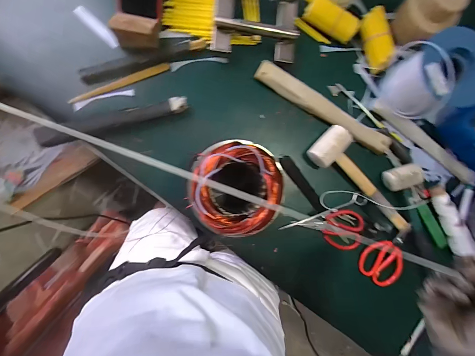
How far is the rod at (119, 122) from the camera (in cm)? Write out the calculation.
Opposite edges: (36, 139), (188, 105)
Real size ≈ 31.1 cm
Size in pixels = sqrt((188 - 36)^2 + (139 - 105)^2) = 156 px
Focal length ≈ 260 px
Distance from the camera = focal length * real size / size in pixels = 260 * 31.1 / 156 = 51.8 cm
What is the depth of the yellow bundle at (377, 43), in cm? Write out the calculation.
Opposite edges: (368, 11), (384, 69)
Real size ≈ 13.6 cm
Size in pixels = sqrt((384 - 368)^2 + (69 - 11)^2) = 60 px
Distance from the camera = focal length * real size / size in pixels = 260 * 13.6 / 60 = 58.9 cm
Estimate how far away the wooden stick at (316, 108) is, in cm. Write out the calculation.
Opposite edges: (258, 68), (388, 150)
Real size ≈ 34.3 cm
Size in pixels = sqrt((388 - 258)^2 + (150 - 68)^2) = 154 px
Distance from the camera = focal length * real size / size in pixels = 260 * 34.3 / 154 = 57.9 cm
